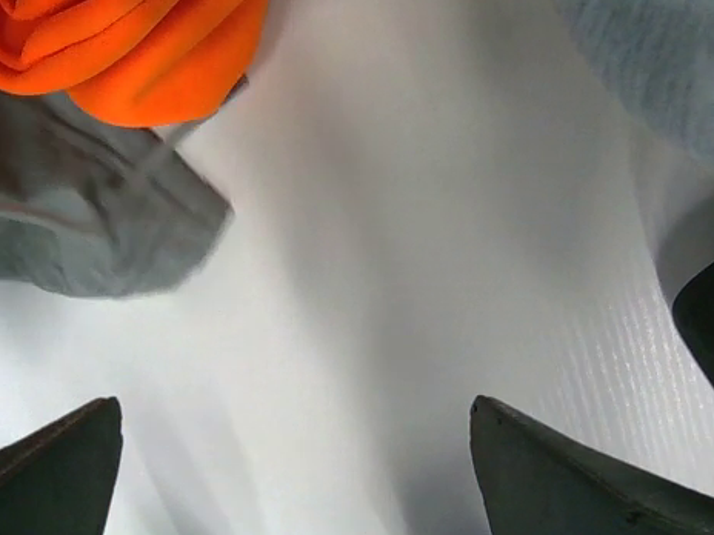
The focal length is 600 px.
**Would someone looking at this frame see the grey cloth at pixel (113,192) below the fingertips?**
no

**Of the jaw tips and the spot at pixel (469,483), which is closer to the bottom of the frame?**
the spot at pixel (469,483)

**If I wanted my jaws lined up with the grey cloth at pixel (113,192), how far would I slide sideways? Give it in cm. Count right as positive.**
-9.6

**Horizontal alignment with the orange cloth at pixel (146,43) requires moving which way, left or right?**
left

